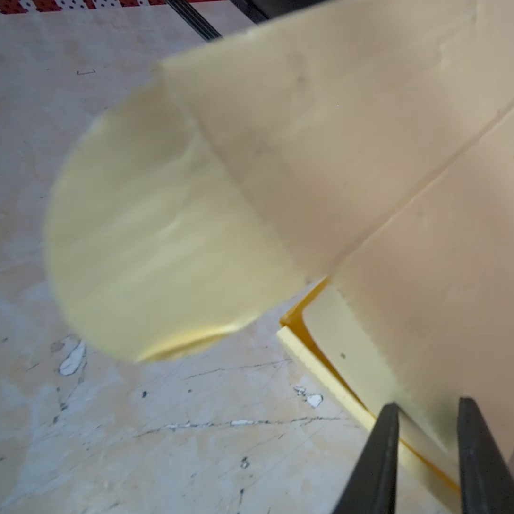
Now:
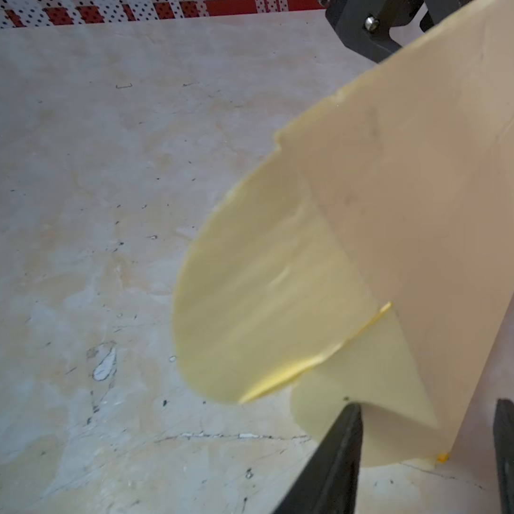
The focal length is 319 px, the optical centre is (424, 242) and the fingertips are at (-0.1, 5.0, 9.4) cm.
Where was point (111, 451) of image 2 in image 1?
[83, 450]
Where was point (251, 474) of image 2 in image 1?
[247, 463]
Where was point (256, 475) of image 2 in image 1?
[253, 464]
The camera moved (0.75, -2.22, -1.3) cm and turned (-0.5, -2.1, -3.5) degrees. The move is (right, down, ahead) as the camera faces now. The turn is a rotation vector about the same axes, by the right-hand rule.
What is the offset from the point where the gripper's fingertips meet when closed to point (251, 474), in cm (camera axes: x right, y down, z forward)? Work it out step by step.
Match in image 1: (247, 463)
Lens distortion: small
With the camera's turn undone = (247, 463) rotated by (0.5, 2.1, 3.5) degrees = (250, 444)
Parallax in y = 444 − 474 = -30 px
Pixels from centre = 444 − 242 = 202 px
Depth = (focal length × move down − pixels from centre × move ahead) ÷ parallax = (319 × (-2.22) − 202 × (-1.3)) ÷ (-30) = (-708.18 − (-262.6)) ÷ (-30) = -445.58 ÷ (-30) = 14.9 cm
Right of the camera ≈ -8.2 cm
Down from the camera ≈ 10.2 cm
From the fingertips = (right, down, depth) − fingertips = (-8.2, 10.2, 14.9) − (-0.1, 5.0, 9.4) = (-8.1, 5.2, 5.5) cm
Would the fingertips close on that exact spot? no
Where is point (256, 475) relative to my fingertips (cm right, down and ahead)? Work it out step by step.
Match in image 1: (253, 464)
Lens distortion: small
With the camera's turn undone = (253, 464) rotated by (0.5, 2.1, 3.5) degrees = (256, 445)
Parallax in y = 445 − 475 = -30 px
Pixels from centre = 445 − 242 = 203 px
Depth = (focal length × move down − pixels from centre × move ahead) ÷ parallax = (319 × (-2.22) − 203 × (-1.3)) ÷ (-30) = (-708.18 − (-263.9)) ÷ (-30) = -444.28 ÷ (-30) = 14.8 cm
Right of the camera ≈ -7.8 cm
Down from the camera ≈ 10.2 cm
From the fingertips = (right, down, depth) − fingertips = (-7.8, 10.2, 14.8) − (-0.1, 5.0, 9.4) = (-7.7, 5.2, 5.4) cm
Would the fingertips close on that exact spot? no
